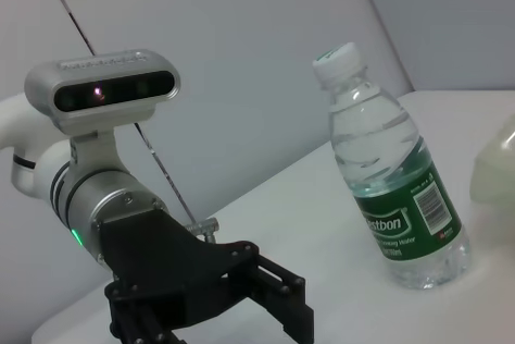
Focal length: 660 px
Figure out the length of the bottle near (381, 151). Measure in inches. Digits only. 7.1
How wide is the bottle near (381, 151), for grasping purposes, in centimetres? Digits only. 5.7
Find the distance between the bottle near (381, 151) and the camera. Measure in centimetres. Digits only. 43.6
